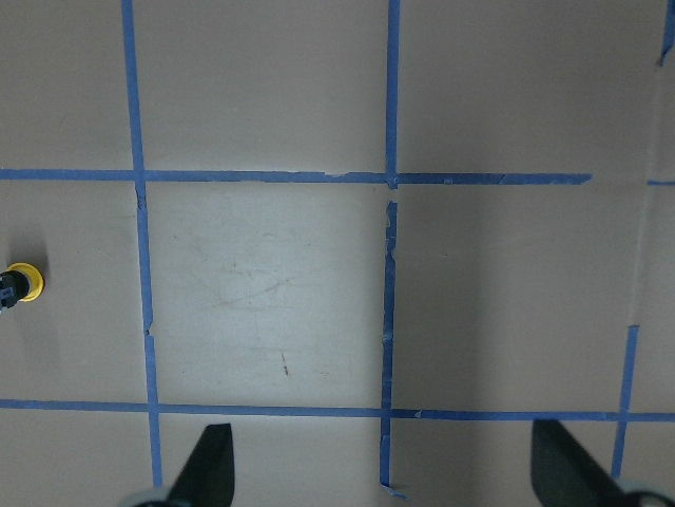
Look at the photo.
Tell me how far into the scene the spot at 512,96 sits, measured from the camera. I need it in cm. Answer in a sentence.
Relative to the camera, the spot at 512,96 sits at a depth of 44.6 centimeters.
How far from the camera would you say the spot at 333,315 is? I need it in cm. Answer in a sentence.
In this image, the depth of the spot at 333,315 is roughly 49.0 centimeters.
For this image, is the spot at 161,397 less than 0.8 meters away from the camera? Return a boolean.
true
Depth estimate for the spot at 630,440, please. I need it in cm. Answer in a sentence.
From where the picture was taken, the spot at 630,440 is about 50.7 centimeters away.
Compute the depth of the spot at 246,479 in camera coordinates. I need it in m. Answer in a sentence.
The distance between the lens and the spot at 246,479 is 0.526 meters.
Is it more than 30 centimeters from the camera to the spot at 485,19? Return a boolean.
true
